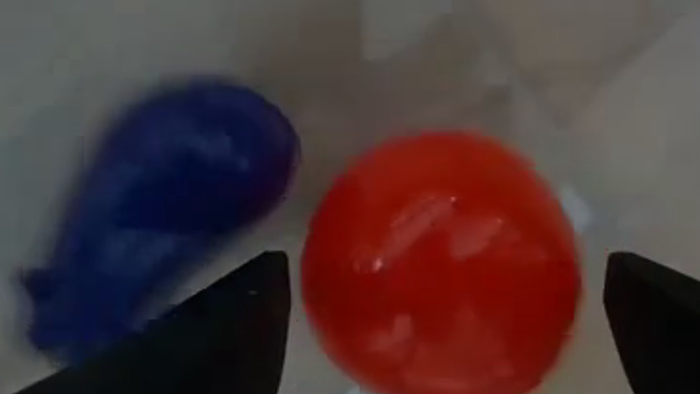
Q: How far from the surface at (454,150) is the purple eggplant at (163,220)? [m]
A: ~0.054 m
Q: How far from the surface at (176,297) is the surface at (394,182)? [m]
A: ~0.056 m
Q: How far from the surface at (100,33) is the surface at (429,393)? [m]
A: ~0.097 m
